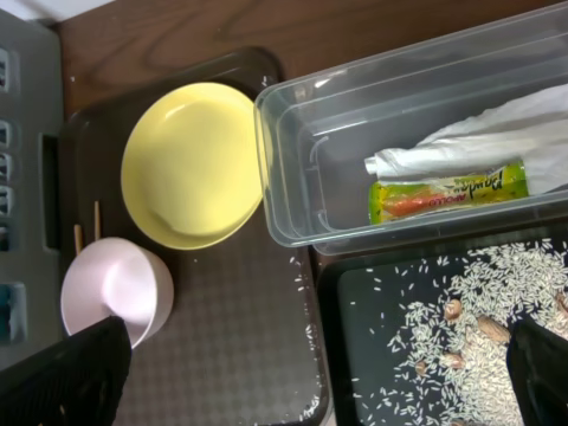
1. How far does the camera sit from the point at (340, 51)?
40.7 cm
2. Can you tell how far the point at (0, 142) is from the camera?
44.6 cm
3. Along the viewing direction, how far away is the point at (428, 405)?
32.9 cm
4. What is the true 3D distance from the point at (18, 176) to the point at (340, 51)?
38.5 cm
5. Identify the one closer to the camera: the point at (331, 334) or the point at (18, 176).
the point at (331, 334)
6. Estimate depth: the point at (297, 362).
37.4 cm
